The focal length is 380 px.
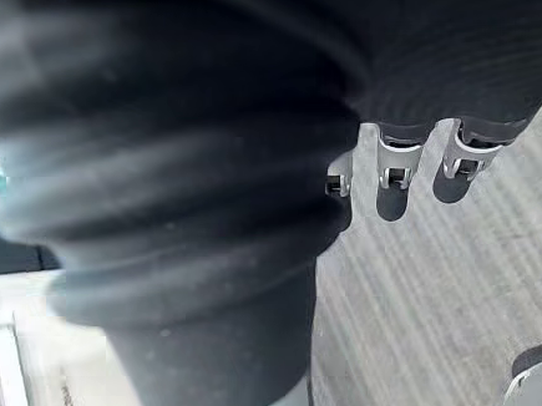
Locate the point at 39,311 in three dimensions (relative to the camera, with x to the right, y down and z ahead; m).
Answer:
(-0.311, 0.148, 0.514)

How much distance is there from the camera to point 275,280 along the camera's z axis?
6.1 cm

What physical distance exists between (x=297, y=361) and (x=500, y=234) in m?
0.629

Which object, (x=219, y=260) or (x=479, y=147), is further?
(x=479, y=147)

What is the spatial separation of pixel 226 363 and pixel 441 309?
0.679 metres

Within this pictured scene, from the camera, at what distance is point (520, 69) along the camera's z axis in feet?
0.282

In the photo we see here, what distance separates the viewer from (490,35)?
2.99 inches

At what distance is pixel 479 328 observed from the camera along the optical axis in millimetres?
598

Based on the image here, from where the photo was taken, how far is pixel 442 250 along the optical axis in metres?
0.641

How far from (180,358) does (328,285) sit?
77.9cm

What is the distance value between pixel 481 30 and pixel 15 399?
57.2 centimetres

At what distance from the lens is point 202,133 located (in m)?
0.053

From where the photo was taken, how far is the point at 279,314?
63 mm

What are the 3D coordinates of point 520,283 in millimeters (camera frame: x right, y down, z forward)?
(394, 126, 560)

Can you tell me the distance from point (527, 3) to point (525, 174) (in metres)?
0.598

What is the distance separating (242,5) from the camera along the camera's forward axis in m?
0.052

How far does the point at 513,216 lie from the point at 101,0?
25.97 inches

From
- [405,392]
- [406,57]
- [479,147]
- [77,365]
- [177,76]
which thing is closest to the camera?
[177,76]

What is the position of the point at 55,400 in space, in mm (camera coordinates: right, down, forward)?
(-269, 247, 461)

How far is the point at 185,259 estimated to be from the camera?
56 millimetres

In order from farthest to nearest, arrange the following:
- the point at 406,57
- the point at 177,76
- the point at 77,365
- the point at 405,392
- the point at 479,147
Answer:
the point at 405,392, the point at 77,365, the point at 479,147, the point at 406,57, the point at 177,76

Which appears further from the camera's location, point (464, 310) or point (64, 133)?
point (464, 310)
